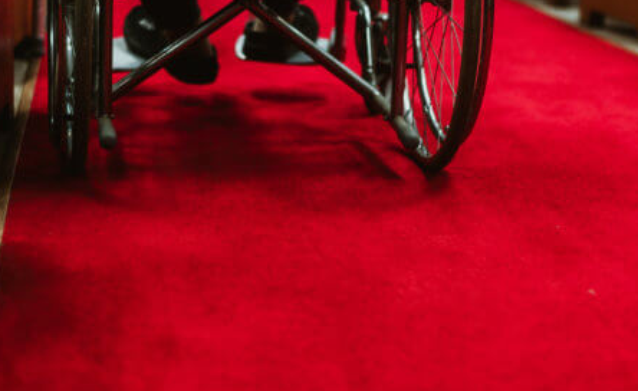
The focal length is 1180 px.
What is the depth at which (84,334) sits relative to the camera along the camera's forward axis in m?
1.19

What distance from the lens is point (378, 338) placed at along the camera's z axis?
3.96ft

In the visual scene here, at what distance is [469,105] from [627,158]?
465 mm

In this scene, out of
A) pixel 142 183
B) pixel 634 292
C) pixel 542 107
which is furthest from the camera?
pixel 542 107

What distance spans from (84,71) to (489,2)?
0.55 metres

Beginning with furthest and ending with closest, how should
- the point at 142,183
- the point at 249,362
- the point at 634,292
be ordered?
the point at 142,183 > the point at 634,292 > the point at 249,362

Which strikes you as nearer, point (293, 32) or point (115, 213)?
point (115, 213)

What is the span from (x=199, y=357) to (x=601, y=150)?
1098 millimetres

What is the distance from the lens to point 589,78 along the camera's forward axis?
2.72 m

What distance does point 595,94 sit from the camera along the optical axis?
253cm

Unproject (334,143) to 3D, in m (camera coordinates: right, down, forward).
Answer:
(0.03, -0.09, 2.02)

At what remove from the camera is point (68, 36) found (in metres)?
1.75

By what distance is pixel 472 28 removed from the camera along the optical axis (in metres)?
1.60

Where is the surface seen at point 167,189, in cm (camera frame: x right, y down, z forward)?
(-22, -1, 171)

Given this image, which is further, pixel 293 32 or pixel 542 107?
pixel 542 107

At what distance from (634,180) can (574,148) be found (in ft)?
0.68

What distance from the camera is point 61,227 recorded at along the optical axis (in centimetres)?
152

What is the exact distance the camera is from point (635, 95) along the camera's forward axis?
99.9 inches

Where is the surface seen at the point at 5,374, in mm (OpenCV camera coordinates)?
(-287, 163, 1090)

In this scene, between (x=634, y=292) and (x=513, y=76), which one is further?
(x=513, y=76)

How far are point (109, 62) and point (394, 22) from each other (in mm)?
469

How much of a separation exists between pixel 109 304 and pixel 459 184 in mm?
688

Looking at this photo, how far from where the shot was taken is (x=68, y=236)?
4.88ft
